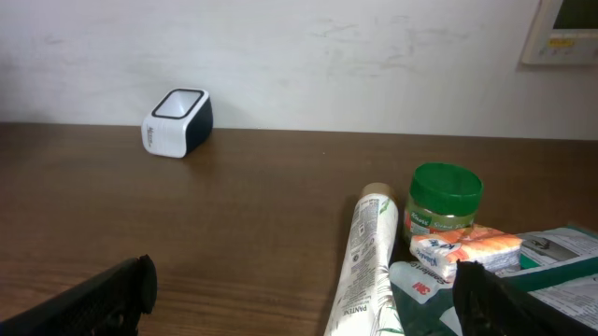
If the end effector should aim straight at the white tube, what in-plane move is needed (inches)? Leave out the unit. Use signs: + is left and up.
[-2, -4]
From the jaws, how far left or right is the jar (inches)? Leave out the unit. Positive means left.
-6
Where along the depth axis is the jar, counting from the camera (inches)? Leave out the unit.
11
